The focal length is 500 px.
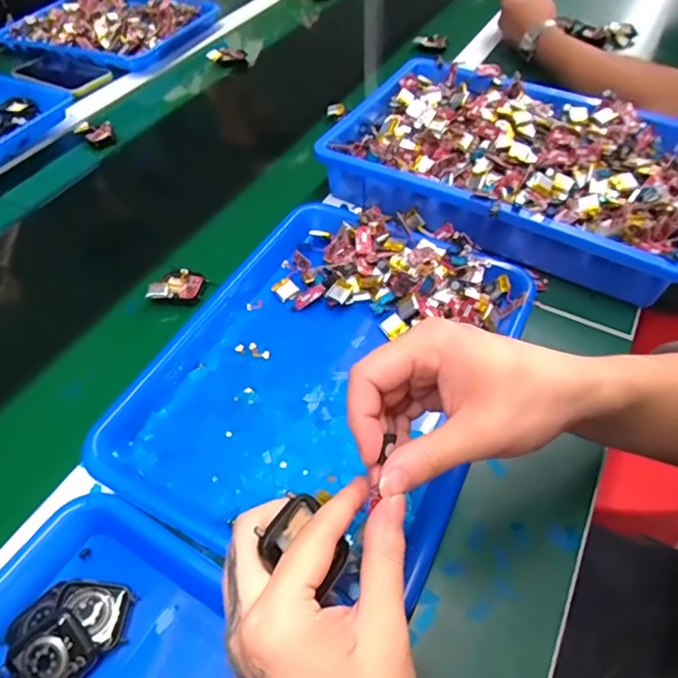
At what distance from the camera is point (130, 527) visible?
1.054 feet

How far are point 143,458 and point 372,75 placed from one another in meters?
1.336

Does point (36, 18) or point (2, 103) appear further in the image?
point (36, 18)

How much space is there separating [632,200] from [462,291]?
0.620 feet

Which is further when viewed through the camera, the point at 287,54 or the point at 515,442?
the point at 287,54

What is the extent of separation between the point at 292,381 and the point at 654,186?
0.369 m

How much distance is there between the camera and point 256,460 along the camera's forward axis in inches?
14.43

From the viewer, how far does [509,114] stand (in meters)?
0.565

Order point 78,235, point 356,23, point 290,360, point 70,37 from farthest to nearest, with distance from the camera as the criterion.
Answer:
point 78,235
point 356,23
point 70,37
point 290,360

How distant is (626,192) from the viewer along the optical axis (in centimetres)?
47.6

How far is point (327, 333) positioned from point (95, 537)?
23.1cm

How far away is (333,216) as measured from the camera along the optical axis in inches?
19.91

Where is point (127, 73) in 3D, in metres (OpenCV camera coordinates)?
(-0.320, -0.401, 0.757)

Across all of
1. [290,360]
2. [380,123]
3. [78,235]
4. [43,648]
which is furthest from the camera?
[78,235]

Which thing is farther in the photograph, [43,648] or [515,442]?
[43,648]

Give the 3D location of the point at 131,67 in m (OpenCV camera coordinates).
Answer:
(-0.317, -0.414, 0.762)

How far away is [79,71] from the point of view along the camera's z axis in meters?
0.790

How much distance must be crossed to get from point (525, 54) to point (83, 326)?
1502 millimetres

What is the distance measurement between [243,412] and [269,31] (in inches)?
40.36

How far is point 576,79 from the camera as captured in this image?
714 millimetres

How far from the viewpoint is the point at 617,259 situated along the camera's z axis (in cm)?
42.0

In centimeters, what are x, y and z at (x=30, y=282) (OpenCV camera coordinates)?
(-93.4, -17.2, 151.1)

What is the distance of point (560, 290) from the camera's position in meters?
0.472
